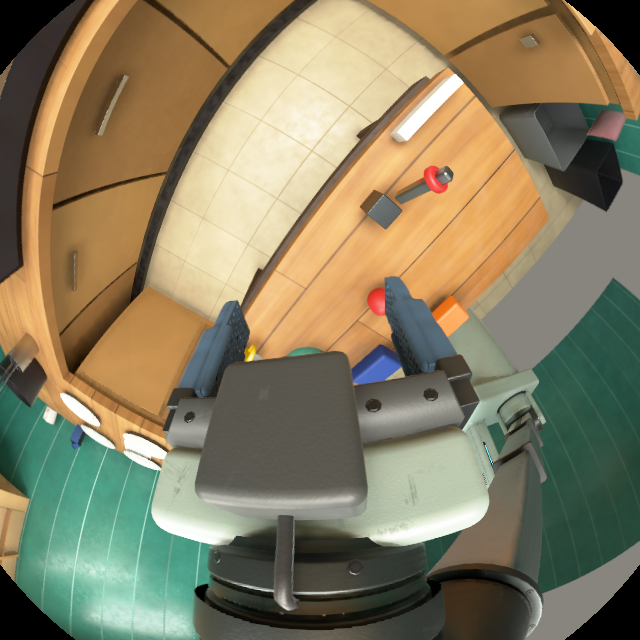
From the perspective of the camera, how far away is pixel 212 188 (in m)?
1.042

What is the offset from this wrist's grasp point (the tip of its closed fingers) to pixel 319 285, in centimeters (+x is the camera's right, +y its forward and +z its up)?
(0.4, 29.8, 5.6)

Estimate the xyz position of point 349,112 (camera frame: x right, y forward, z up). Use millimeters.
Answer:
(139, 844, 977)

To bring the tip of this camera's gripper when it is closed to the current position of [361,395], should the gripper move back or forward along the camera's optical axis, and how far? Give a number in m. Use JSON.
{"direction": "back", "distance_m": 0.088}

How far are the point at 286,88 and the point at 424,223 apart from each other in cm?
104.0

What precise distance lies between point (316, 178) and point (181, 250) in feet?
2.845

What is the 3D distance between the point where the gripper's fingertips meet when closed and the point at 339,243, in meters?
0.281

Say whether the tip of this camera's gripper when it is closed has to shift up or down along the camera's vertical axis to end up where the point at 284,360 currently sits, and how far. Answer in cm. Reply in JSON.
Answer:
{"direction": "down", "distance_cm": 1.9}

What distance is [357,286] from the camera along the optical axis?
0.459m

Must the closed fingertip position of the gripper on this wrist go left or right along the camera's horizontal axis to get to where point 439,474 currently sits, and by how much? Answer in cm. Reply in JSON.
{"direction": "right", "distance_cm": 3.3}

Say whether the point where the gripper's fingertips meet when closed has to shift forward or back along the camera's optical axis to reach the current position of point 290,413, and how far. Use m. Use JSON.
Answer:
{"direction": "back", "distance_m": 0.114}

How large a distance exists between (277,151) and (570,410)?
3.361 metres

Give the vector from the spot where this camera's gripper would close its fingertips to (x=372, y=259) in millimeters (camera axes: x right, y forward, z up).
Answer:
(100, 268, 101)

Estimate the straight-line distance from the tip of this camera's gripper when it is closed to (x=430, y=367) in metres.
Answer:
0.090

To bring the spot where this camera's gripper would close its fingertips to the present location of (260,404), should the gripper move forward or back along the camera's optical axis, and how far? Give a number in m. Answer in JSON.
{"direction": "back", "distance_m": 0.111}

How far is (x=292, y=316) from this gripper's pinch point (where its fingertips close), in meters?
0.343

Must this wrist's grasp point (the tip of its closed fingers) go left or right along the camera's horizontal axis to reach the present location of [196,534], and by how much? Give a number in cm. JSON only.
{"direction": "left", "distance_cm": 2.7}

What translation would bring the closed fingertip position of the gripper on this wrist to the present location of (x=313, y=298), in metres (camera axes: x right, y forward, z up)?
(-0.008, 0.315, 0.033)

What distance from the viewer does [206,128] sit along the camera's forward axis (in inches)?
33.19

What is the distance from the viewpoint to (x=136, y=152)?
55.6 centimetres
